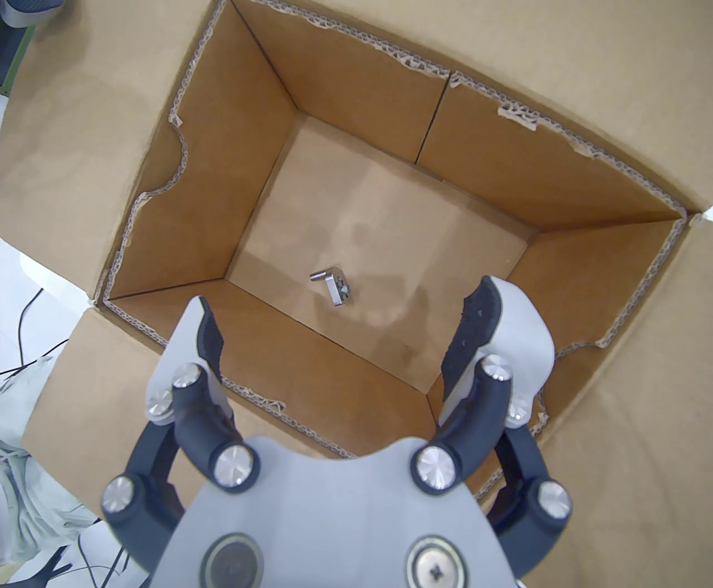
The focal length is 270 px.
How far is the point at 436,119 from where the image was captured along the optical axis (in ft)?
0.588

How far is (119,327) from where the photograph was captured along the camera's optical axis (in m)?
0.176

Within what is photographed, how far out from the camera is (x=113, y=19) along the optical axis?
0.143 metres

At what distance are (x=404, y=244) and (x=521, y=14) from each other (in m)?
0.202

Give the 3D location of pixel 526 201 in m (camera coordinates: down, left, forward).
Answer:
(-0.071, -0.157, 0.225)

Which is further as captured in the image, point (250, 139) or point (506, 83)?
point (250, 139)

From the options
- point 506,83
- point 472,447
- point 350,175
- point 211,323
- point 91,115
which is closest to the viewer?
point 472,447

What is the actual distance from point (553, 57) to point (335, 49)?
4.74 inches

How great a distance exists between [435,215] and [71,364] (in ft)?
1.101

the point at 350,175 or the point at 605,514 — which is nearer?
the point at 605,514

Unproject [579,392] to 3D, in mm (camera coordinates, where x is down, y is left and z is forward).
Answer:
(64, -135, 144)

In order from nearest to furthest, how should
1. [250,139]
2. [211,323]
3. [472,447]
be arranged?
[472,447] < [211,323] < [250,139]

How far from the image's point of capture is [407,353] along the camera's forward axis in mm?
310

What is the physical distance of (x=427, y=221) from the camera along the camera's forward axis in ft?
0.943

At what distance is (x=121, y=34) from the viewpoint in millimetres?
145

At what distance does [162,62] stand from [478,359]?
229 millimetres

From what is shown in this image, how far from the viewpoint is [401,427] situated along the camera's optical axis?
0.756 ft

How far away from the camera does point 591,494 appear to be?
13.3cm

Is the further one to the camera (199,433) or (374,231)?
(374,231)

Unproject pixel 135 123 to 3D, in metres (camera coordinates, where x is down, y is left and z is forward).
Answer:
(-0.099, 0.132, 0.156)

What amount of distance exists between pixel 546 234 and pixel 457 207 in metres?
0.091

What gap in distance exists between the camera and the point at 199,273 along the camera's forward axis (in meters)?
0.271

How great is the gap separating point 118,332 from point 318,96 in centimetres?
24.5
